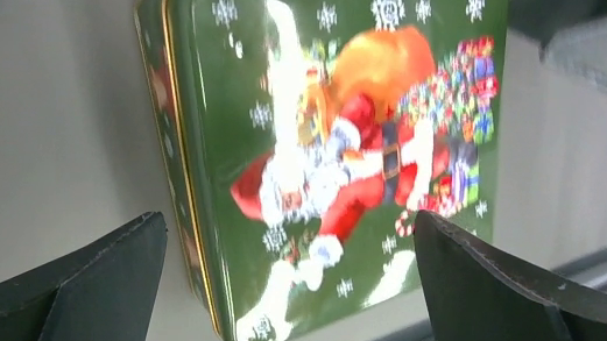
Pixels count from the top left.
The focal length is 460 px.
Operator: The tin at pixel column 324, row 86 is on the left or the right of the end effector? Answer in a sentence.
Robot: Compared with the jaws, the tin at pixel column 324, row 86 is off to the right.
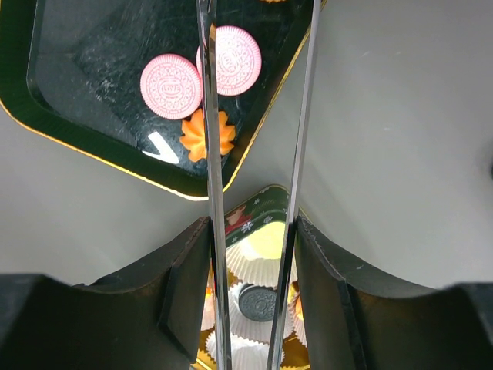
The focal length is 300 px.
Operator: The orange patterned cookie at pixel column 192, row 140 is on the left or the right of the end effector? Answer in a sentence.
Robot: Compared with the jaws, the orange patterned cookie at pixel column 192, row 140 is off to the left.
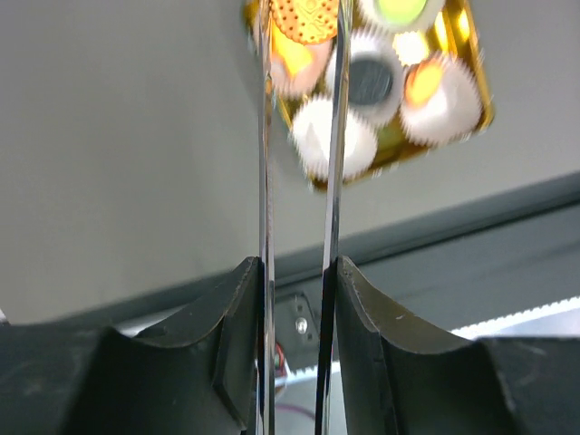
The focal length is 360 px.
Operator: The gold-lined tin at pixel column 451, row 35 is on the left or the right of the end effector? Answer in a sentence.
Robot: Compared with the jaws, the gold-lined tin at pixel column 451, row 35 is off to the right.
